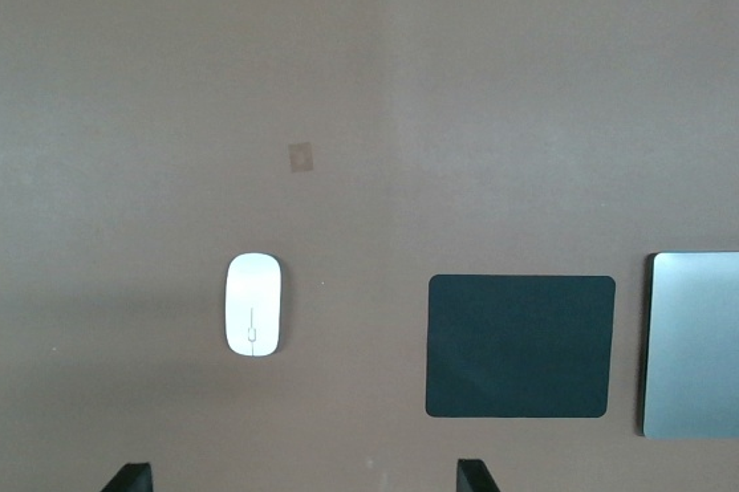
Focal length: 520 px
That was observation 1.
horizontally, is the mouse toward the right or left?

left

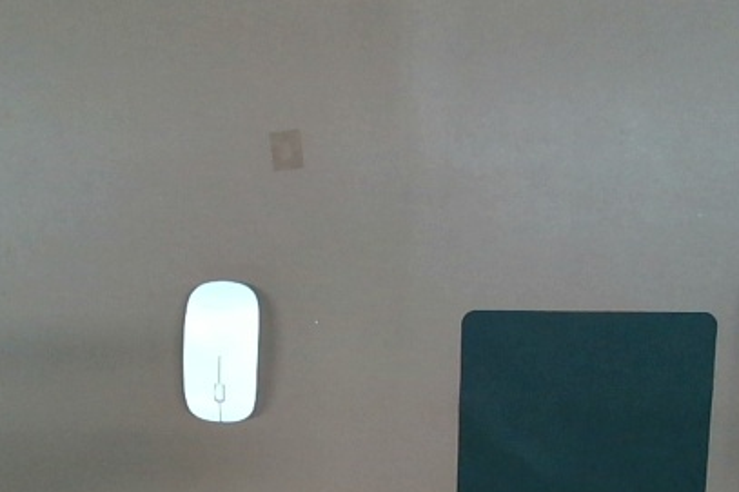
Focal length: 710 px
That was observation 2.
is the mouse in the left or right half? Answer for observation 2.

left

